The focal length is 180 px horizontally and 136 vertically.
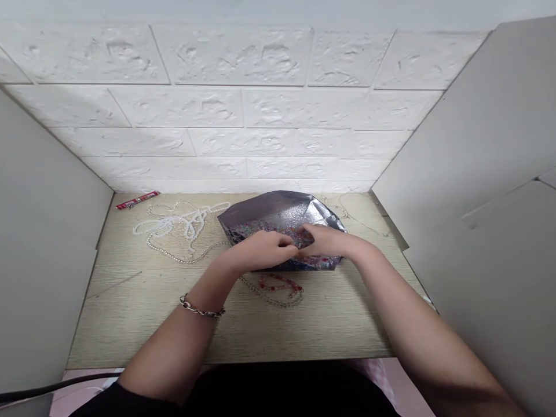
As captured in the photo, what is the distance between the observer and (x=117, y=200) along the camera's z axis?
16.77 inches

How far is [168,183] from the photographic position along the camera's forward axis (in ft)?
1.437

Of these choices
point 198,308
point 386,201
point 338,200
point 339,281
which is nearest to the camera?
point 198,308

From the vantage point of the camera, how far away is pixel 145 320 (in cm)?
24.9

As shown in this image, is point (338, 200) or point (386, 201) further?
point (338, 200)

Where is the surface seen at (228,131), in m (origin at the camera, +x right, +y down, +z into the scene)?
(-0.091, -0.186, 0.334)

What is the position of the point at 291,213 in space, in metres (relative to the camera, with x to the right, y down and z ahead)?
(0.029, 0.013, 0.402)

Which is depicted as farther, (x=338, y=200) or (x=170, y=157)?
(x=338, y=200)

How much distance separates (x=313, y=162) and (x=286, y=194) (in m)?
0.124

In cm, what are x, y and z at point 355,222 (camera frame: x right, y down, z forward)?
(17.2, 4.3, 42.8)

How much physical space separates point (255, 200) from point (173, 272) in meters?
0.221

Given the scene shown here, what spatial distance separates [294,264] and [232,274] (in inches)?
4.39

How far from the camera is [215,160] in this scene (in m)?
0.386

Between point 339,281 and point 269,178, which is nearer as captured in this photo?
point 339,281

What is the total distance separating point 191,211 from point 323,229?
11.50 inches

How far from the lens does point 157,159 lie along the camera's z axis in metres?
0.373

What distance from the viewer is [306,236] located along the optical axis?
0.370 m

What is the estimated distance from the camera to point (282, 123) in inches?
12.88

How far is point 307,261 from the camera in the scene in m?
0.318

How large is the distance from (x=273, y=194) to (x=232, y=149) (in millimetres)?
147

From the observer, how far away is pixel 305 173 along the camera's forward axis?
44.0 centimetres

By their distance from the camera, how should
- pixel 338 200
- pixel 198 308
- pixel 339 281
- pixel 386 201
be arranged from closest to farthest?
pixel 198 308 → pixel 339 281 → pixel 386 201 → pixel 338 200

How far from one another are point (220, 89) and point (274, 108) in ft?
0.286
